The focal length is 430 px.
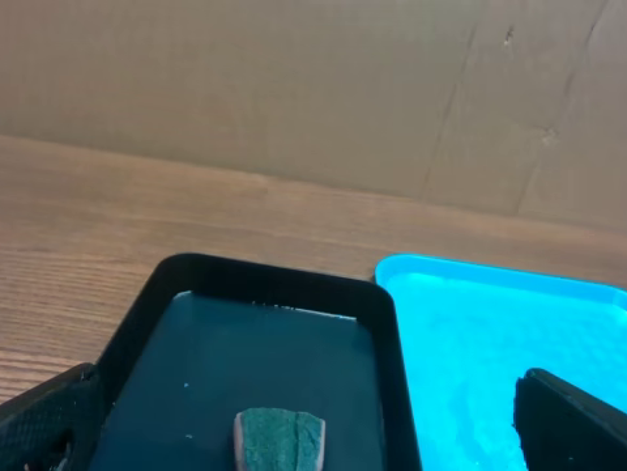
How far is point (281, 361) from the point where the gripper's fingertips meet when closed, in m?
0.228

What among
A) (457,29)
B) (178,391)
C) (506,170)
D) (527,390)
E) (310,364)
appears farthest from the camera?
(506,170)

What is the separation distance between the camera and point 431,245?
515mm

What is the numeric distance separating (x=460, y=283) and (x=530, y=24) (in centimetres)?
33.8

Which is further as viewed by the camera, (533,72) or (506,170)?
(506,170)

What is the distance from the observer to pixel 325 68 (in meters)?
0.554

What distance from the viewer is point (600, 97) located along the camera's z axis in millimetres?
556

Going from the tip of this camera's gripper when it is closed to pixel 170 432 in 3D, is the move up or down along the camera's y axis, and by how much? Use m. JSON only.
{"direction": "down", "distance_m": 0.084}

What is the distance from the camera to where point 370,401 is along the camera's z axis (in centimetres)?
29.7

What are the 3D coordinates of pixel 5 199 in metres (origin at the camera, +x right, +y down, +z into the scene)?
(-0.333, -0.039, 0.454)

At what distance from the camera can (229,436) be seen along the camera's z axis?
0.843ft

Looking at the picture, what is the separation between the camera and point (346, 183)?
0.626m

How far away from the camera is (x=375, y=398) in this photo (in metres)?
0.299

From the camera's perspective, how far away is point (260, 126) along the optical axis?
0.592 m

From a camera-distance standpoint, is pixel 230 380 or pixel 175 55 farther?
pixel 175 55

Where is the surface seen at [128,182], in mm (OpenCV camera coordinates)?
(-233, -67, 533)

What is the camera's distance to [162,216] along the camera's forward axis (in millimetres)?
474

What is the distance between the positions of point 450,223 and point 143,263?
39.3 cm

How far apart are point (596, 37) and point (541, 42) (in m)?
0.066

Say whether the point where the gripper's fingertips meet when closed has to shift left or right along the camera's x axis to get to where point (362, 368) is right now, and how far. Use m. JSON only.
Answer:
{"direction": "right", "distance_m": 0.038}

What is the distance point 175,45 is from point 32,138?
0.857 feet

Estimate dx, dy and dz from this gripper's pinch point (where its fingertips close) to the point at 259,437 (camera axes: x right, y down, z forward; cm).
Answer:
(-2.9, 7.8, 13.9)

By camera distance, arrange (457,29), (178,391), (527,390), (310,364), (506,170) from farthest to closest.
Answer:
(506,170) > (457,29) > (310,364) > (178,391) > (527,390)

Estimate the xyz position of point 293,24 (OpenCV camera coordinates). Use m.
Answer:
(-0.025, -0.265, 0.531)

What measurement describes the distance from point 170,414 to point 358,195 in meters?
0.414

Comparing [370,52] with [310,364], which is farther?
[370,52]

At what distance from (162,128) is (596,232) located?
0.653 metres
